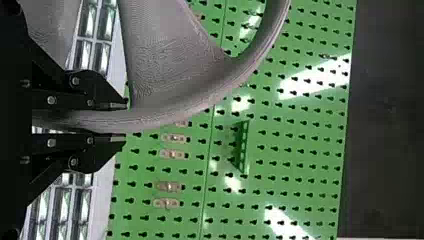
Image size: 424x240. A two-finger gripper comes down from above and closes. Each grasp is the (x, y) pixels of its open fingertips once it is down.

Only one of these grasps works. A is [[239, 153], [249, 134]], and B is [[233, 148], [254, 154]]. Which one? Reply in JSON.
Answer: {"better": "B", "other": "too_narrow"}

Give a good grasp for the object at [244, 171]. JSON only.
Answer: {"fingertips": [[233, 149], [255, 140]]}

